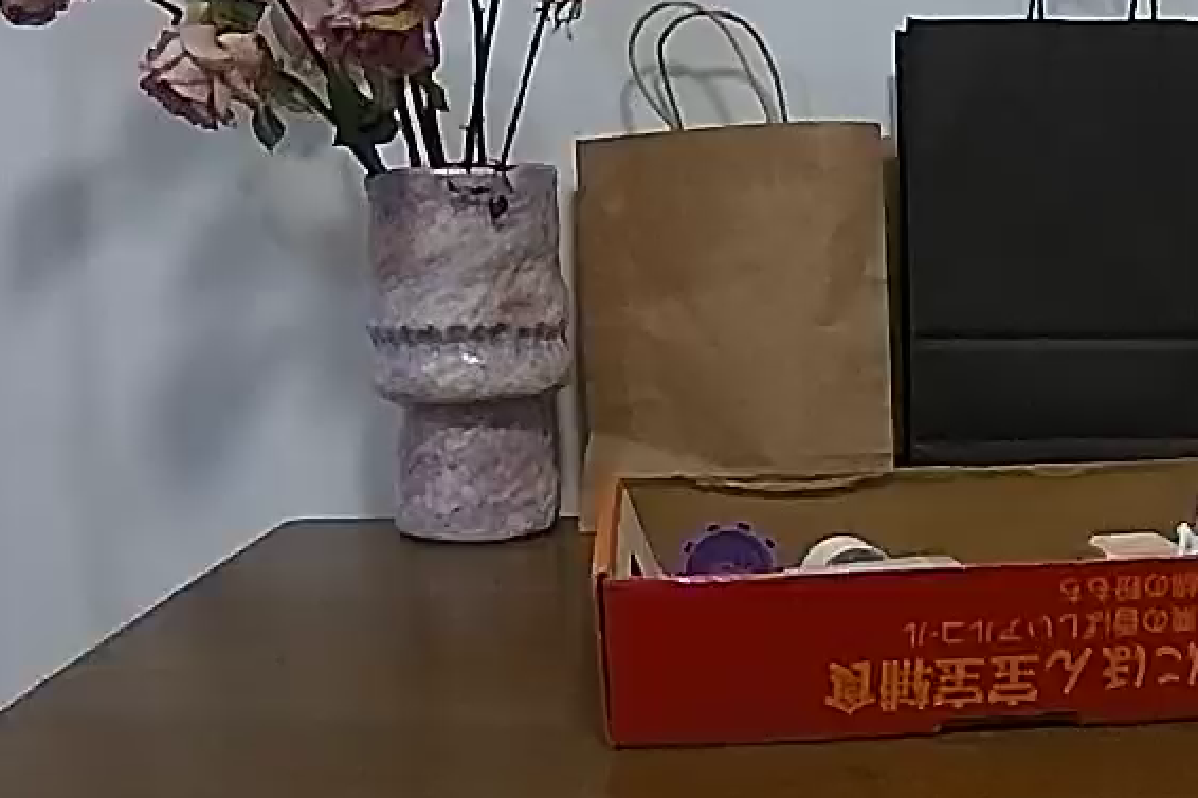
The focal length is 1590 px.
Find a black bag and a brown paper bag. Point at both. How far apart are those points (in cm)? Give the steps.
Black bag: at (1101, 189), depth ≈ 94.6 cm
Brown paper bag: at (737, 343), depth ≈ 102.0 cm
Difference across the image ≈ 24.2 cm
Depth difference = 102.0 − 94.6 = 7.4 cm
Straight-line distance = √(difference across the image² + depth difference²) = √(24.2² + 7.4²) = 25.3 cm
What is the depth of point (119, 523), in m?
1.157
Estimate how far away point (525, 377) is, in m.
1.002
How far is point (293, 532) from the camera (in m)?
1.058
